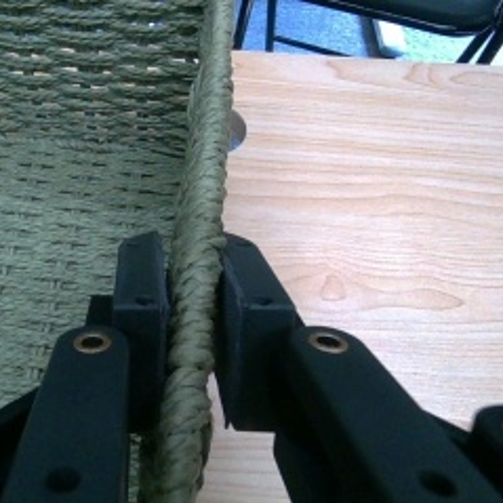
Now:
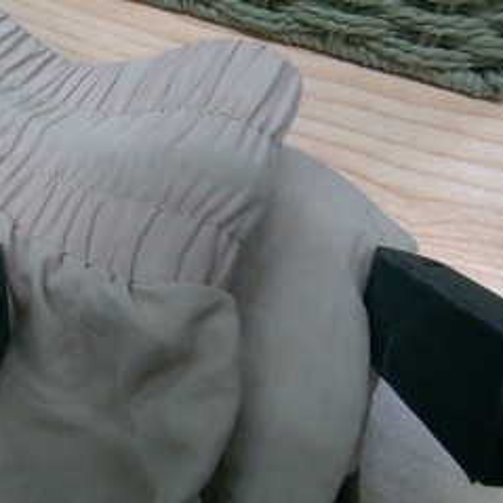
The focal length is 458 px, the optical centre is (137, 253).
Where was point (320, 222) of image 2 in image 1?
out of view
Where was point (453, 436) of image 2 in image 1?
on the gripper
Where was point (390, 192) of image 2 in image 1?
out of view
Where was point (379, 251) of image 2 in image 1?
on the gripper
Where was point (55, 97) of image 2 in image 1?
out of view
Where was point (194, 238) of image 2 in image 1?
out of view
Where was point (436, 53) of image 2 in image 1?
out of view
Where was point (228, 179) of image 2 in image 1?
out of view
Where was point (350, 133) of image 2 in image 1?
out of view
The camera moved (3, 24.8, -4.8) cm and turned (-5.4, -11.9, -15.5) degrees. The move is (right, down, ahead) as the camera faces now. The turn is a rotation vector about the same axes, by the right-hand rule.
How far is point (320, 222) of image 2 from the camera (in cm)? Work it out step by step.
Same point in image 1: out of view, so can't triangulate
Depth by eye ≈ 9.5 cm
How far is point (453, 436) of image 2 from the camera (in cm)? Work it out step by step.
Same point in image 1: it moves with the camera, so can't triangulate
Depth by eye ≈ 7.0 cm
